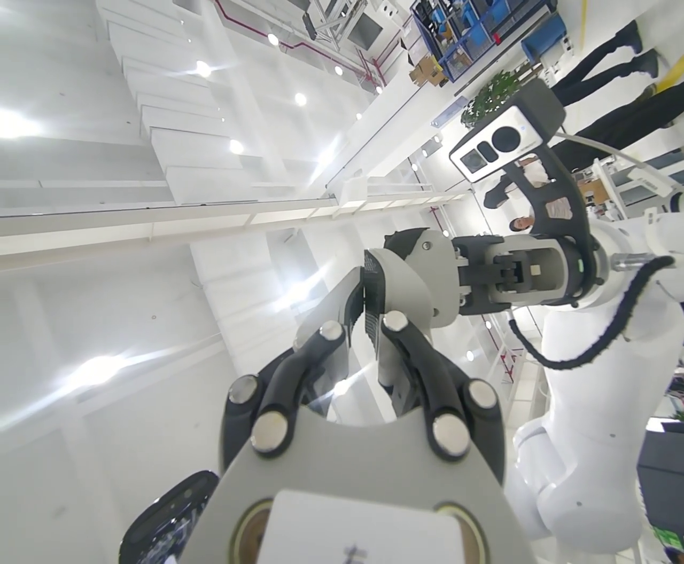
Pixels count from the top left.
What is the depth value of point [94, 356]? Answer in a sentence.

It's 3.38 meters away.

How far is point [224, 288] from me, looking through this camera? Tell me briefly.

4.28 meters or so.

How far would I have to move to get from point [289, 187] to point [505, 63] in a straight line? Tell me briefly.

roughly 4.51 meters

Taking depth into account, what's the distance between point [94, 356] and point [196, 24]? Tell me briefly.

Estimated: 5.89 meters.

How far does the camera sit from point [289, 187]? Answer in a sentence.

It's about 5.07 meters away.

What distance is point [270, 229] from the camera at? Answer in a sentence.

I'd say 5.05 meters.

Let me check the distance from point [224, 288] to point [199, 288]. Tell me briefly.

About 0.39 meters, straight-line.

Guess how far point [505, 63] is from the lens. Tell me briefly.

4.07 meters or so.

